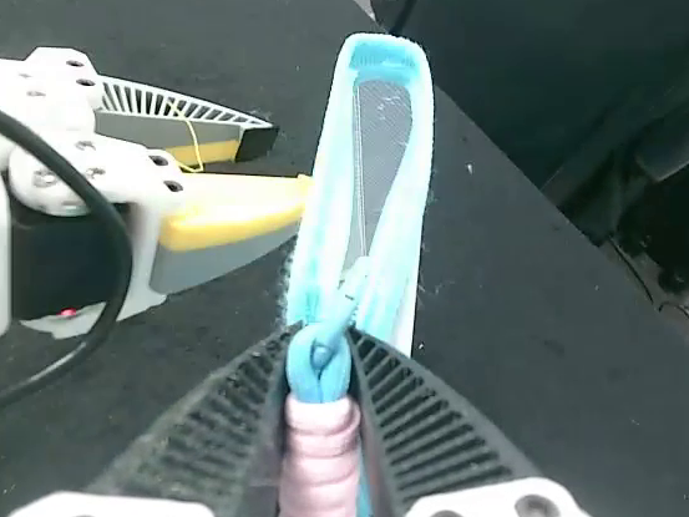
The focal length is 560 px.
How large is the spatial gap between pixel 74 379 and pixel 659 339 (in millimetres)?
403

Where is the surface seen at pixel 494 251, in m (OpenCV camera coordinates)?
(0.114, -0.006, 0.429)

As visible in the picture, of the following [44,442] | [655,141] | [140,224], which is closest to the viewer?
[140,224]

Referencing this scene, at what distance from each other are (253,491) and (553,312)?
0.366m

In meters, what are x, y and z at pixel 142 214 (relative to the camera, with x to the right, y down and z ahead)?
(-0.047, -0.010, 0.133)

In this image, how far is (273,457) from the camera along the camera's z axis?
104 millimetres

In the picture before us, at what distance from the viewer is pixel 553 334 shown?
15.92 inches

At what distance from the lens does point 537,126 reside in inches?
28.57

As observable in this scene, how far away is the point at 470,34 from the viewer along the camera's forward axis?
73.6cm

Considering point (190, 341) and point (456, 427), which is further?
point (190, 341)

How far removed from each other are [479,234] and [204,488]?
37.4cm

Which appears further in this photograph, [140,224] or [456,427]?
[140,224]

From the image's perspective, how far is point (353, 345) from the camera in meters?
0.123

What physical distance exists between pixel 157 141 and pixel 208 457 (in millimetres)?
127

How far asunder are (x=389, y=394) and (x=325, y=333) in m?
0.021

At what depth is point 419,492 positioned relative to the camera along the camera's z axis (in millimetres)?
86

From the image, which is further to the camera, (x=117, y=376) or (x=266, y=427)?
(x=117, y=376)

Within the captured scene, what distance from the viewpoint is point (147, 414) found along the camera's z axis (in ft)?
0.962

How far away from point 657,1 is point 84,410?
0.629 metres

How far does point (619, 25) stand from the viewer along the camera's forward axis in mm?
603

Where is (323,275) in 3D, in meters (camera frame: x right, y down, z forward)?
(-0.005, 0.004, 0.140)

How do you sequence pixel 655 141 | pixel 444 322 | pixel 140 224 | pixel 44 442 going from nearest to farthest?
1. pixel 140 224
2. pixel 44 442
3. pixel 444 322
4. pixel 655 141

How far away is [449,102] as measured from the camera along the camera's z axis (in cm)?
51.0
